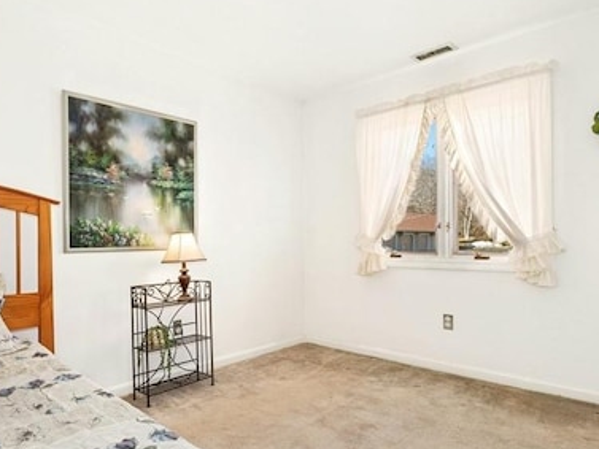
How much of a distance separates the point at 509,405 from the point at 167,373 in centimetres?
233

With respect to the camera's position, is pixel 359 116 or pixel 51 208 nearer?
pixel 51 208

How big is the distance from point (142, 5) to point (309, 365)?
297 cm

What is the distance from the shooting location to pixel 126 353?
296 centimetres

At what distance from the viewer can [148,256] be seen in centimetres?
313

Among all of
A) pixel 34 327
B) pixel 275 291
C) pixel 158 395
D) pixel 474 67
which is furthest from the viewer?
pixel 275 291

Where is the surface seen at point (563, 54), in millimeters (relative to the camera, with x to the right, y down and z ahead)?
(1752, -1143, 3150)

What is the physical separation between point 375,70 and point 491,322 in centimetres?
225

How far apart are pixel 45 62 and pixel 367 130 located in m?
2.64

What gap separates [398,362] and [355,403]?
105 cm

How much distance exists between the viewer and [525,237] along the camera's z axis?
3200 mm

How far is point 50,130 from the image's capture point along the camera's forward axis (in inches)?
101

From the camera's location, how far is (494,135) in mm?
3348

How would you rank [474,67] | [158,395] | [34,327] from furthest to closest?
[474,67]
[158,395]
[34,327]

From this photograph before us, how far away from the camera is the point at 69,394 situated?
1.43 m

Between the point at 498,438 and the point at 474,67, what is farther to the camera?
the point at 474,67

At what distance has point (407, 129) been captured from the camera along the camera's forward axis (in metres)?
3.79

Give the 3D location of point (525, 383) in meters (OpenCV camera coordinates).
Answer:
(1.56, 1.12, 3.24)

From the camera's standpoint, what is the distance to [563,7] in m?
2.99

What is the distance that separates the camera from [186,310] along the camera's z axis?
3.44 m

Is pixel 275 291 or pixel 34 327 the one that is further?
pixel 275 291

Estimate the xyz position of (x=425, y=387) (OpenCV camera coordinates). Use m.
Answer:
(0.88, 1.18, 3.22)

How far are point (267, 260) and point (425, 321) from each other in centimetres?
148
